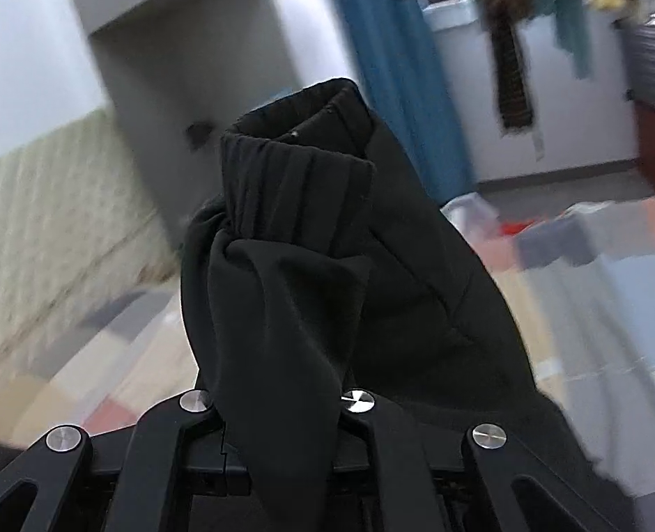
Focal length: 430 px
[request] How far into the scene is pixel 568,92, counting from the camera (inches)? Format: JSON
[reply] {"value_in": 68.9}
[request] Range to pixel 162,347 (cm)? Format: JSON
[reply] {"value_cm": 74.8}
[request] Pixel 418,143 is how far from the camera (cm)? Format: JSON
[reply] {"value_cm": 197.4}
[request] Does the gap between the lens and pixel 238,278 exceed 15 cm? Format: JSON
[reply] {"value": false}
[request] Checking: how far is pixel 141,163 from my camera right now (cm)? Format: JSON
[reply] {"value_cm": 114.6}
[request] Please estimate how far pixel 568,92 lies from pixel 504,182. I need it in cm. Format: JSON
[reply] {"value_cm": 58.8}
